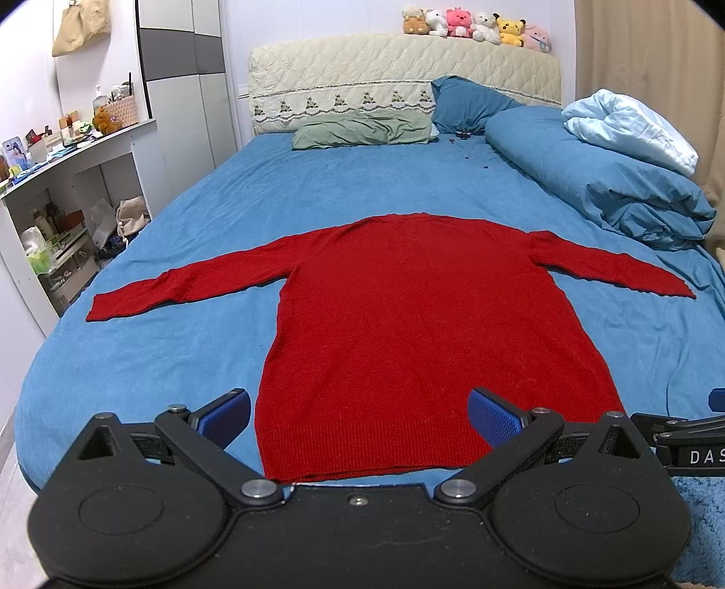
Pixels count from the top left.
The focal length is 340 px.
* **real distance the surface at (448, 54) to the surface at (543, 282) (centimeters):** 164.5
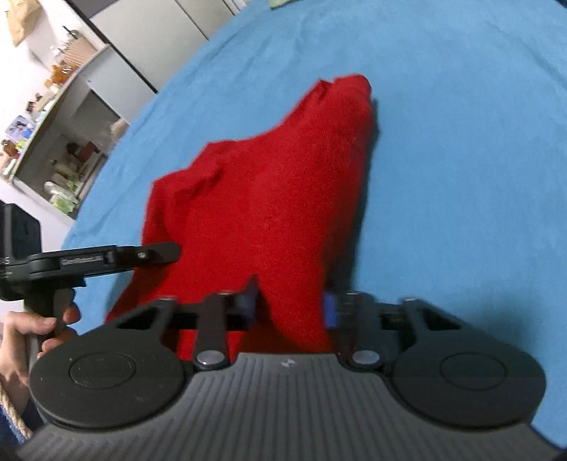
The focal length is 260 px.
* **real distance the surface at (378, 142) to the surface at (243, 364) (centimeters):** 22.3
